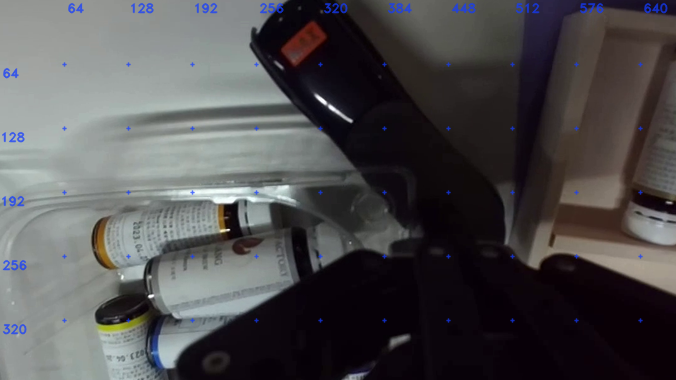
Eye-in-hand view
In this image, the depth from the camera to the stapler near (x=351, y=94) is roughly 175 millimetres.
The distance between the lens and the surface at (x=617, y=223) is 200 millimetres.
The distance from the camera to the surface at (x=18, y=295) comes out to 232 millimetres.
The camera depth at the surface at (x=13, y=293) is 232 millimetres.
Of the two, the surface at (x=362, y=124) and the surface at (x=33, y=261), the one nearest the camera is the surface at (x=362, y=124).
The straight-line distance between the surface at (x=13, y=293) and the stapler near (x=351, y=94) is 193 millimetres.
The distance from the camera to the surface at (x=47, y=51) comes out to 205 millimetres.
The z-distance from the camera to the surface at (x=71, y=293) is 230 millimetres.
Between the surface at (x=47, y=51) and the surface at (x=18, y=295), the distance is 119 millimetres.
